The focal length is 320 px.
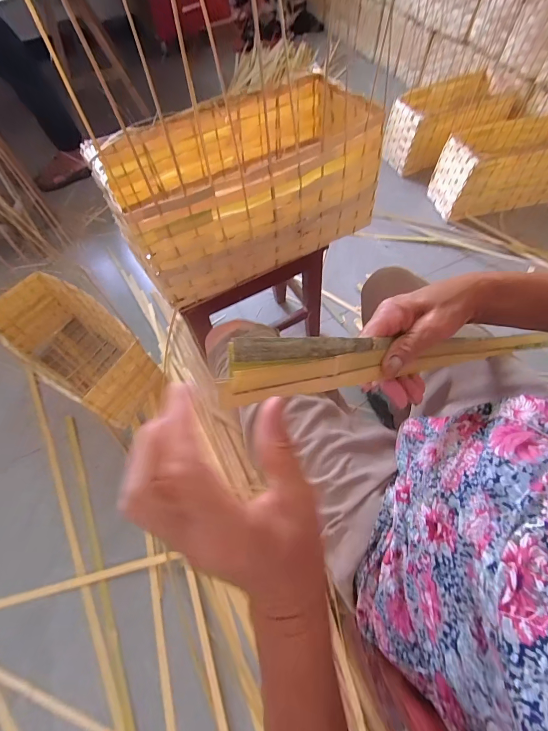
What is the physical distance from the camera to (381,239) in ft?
3.76

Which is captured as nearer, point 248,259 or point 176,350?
point 248,259

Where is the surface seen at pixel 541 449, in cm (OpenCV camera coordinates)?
(21.3, 6.7, 25.7)

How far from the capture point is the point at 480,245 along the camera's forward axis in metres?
1.07

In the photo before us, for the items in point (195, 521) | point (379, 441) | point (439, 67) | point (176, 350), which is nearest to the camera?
point (195, 521)

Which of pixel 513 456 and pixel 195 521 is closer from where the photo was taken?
pixel 195 521

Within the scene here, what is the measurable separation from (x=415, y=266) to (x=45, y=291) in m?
1.17

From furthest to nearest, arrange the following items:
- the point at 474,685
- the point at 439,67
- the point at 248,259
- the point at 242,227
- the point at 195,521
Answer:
the point at 439,67, the point at 248,259, the point at 242,227, the point at 474,685, the point at 195,521

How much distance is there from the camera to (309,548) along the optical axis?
19.4cm

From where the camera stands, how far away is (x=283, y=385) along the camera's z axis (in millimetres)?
235

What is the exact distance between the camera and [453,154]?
1064 millimetres

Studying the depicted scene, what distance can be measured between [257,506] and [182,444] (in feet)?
0.18

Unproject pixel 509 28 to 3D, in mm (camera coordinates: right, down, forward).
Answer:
(808, -1156, 1114)

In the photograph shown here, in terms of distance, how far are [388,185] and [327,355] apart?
1.29 m

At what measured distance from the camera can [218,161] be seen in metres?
0.60

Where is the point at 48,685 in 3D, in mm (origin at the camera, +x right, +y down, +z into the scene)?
(-451, 639, 649)

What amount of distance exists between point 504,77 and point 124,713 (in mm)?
2141

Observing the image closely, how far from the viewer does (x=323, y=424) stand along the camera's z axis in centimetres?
37.8

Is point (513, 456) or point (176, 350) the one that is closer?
point (513, 456)

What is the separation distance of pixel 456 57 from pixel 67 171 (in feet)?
5.47

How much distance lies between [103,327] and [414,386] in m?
0.93

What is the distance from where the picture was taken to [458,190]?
3.507 ft

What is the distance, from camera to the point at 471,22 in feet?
4.05
